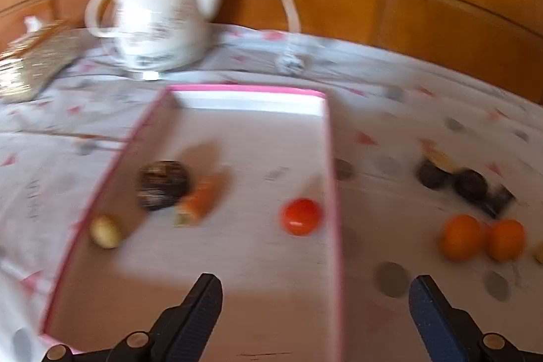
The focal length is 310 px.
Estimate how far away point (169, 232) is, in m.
0.21
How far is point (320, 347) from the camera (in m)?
0.17
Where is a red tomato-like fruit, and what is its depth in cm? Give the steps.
Position in the image: (301, 216)
Edges: (280, 217), (322, 217)
Apparent span = 322 - 280 = 42 px
True span ~ 3.0 cm
Depth = focal length * true span / apparent span = 310 * 3.0 / 42 = 22.1 cm
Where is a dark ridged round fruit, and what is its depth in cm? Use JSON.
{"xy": [163, 184], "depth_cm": 21.7}
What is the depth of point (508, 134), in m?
0.40
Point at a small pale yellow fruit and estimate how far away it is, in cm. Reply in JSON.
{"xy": [105, 231], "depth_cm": 18.2}
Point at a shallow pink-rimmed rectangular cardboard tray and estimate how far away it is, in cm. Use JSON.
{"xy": [336, 227], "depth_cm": 20.3}
